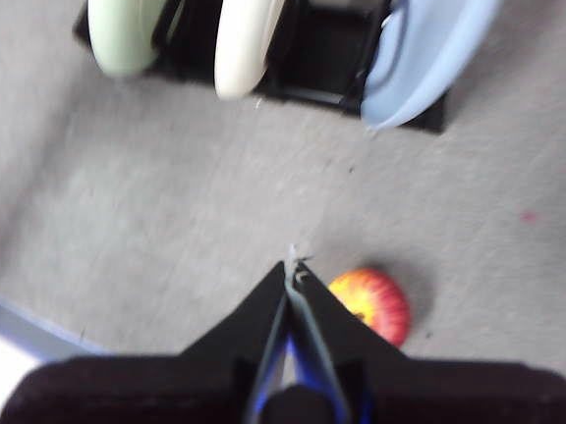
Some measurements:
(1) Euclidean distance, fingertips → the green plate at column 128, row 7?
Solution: 13.8 in.
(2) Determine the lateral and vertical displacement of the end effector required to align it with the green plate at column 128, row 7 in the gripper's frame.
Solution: 5.7 in left; 3.1 in up.
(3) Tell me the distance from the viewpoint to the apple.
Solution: 13.3 in.
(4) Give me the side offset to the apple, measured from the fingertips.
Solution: 2.4 in right.
